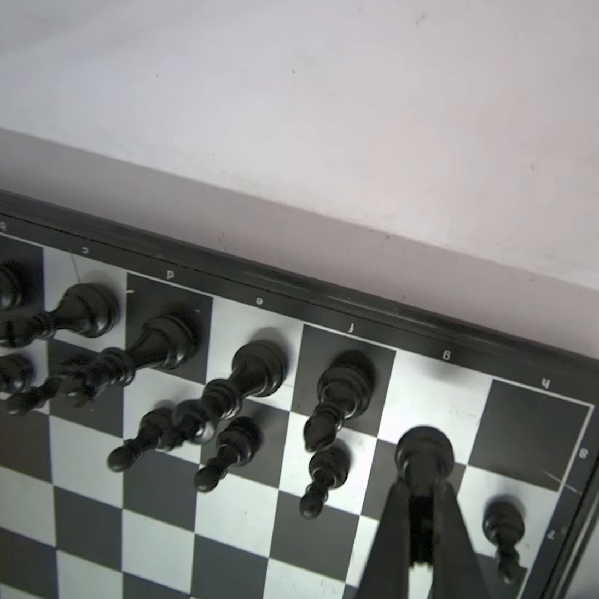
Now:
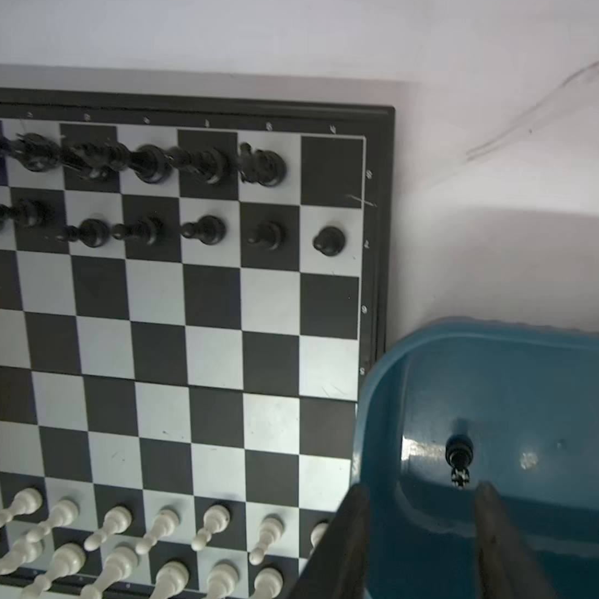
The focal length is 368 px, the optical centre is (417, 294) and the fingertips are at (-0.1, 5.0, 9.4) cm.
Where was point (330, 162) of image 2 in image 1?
[528, 424]
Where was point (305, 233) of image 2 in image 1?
[465, 500]
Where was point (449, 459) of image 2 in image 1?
out of view
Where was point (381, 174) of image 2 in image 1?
out of view
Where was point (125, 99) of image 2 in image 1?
[233, 267]
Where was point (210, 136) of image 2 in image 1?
[352, 346]
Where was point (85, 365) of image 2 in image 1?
[127, 563]
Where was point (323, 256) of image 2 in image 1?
[483, 533]
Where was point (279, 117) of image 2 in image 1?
[468, 350]
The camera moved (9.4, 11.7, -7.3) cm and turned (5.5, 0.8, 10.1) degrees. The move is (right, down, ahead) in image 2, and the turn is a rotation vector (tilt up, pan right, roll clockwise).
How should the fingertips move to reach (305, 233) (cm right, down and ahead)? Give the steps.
Match in image 1: (465, 500)
Lens distortion: small
With the camera's turn undone = (465, 500) rotated by (-5.5, -0.8, -10.1) degrees = (503, 536)
Parallax in y = 536 - 233 = 303 px
Pixels from centre = 536 - 294 = 242 px
Depth = (focal length * move down - pixels from centre * move ahead) / parallax = (368 * 11.7 - 242 * (-7.3)) / 303 = (4305.6 - (-1766.6)) / 303 = 6072.2 / 303 = 20.0 cm
Right of the camera: about -6.1 cm
Down from the camera: about -3.1 cm
From the fingertips = (right, down, depth) - fingertips = (-6.1, -3.1, 20.0) - (-0.1, 5.0, 9.4) = (-6.0, -8.1, 10.6) cm
If I closed now, would that point be between the fingertips? no
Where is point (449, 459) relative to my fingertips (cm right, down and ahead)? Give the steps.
Match in image 1: out of view, so can't triangulate
Depth: about 23.5 cm
Right of the camera: about 2.1 cm
Down from the camera: about 9.9 cm
From the fingertips = (right, down, depth) - fingertips = (2.1, 9.9, 23.5) - (-0.1, 5.0, 9.4) = (2.2, 4.9, 14.1) cm
If I closed now, would that point be between the fingertips? no
